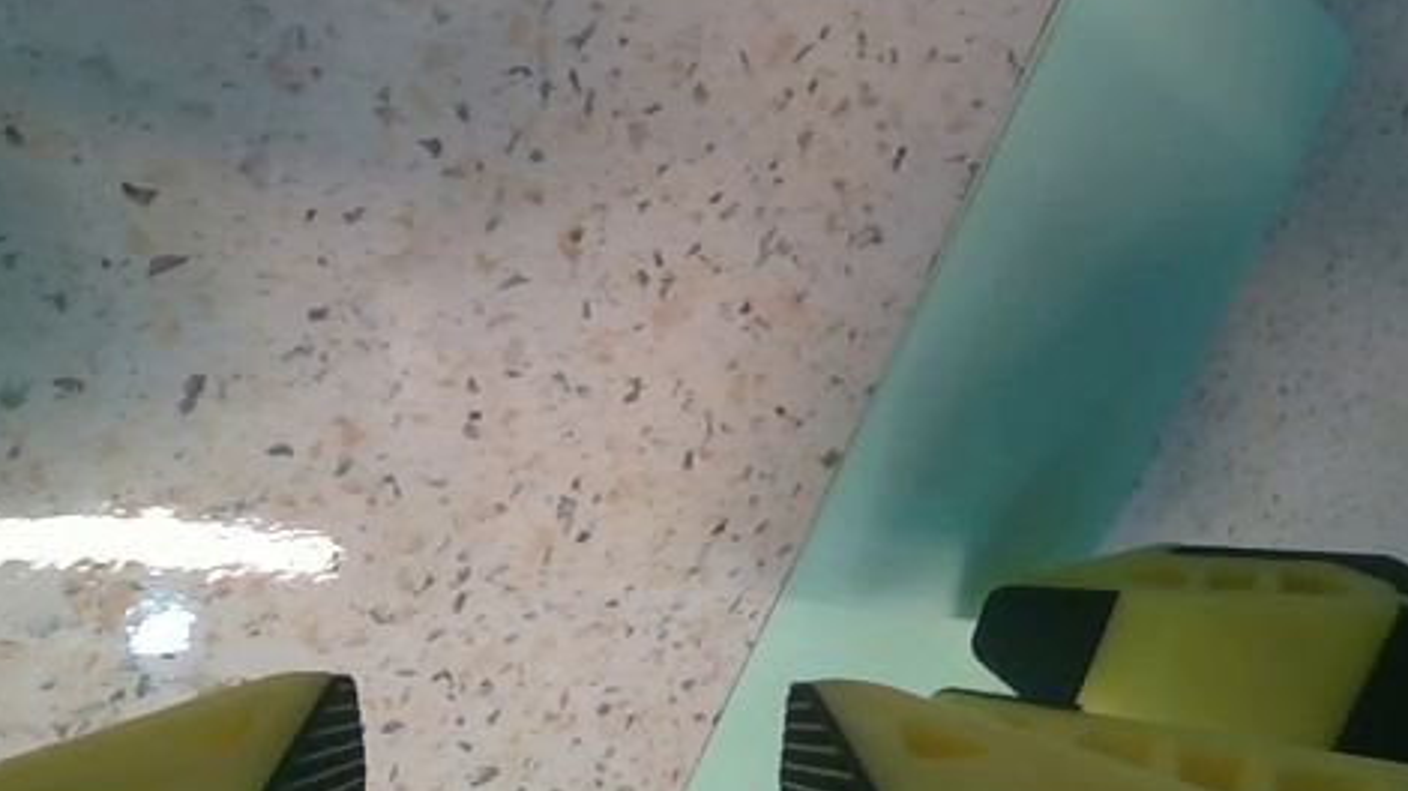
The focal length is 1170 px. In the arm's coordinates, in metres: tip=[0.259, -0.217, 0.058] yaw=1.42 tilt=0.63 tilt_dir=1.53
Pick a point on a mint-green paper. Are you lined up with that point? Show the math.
Mint-green paper: pixel (1187, 64)
Spot straight below the gripper: (315, 466)
Gap right in the image: about 0.166 m
Gap up in the image: about 0.026 m
Image right, in the arm's axes = (cos(yaw), sin(yaw)) = (cos(1.42), sin(1.42)) = (0.150, 0.989)
Image up, in the arm's axes = (-sin(yaw), cos(yaw)) = (-0.989, 0.150)
Move = gap right * image right + gap up * image up = 0.166 * (0.150, 0.989) + 0.026 * (-0.989, 0.150) = (-0.001, 0.168) m
Target = tip + move = (0.259, -0.217) + (-0.001, 0.168) = (0.258, -0.049) m
Distance to move = sqrt((-0.001)^2 + 0.168^2) = 0.168 m
Lined up (within 0.02 m)? 0.168 >= 0.02, so no
